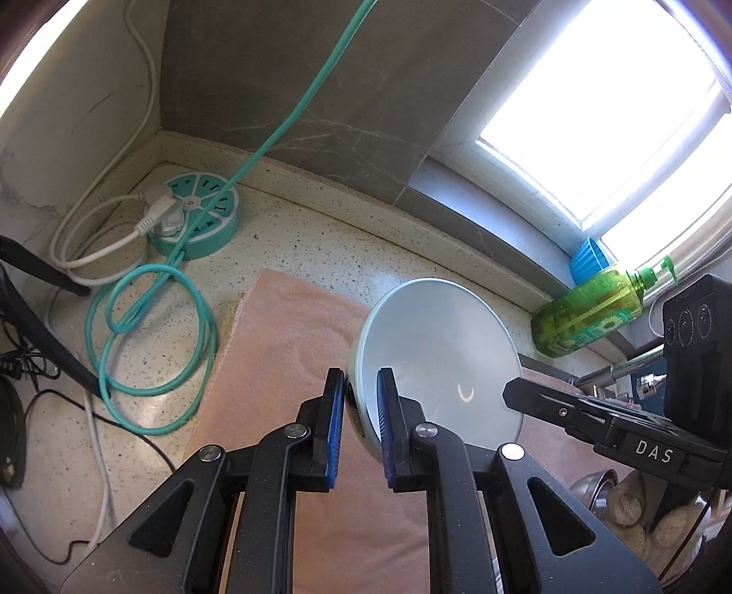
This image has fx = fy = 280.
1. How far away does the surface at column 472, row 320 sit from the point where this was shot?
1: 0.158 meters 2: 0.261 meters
1
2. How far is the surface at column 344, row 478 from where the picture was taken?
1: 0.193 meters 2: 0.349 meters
1
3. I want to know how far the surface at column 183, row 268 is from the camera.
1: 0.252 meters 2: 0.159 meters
1
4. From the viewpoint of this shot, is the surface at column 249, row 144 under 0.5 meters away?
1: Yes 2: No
1
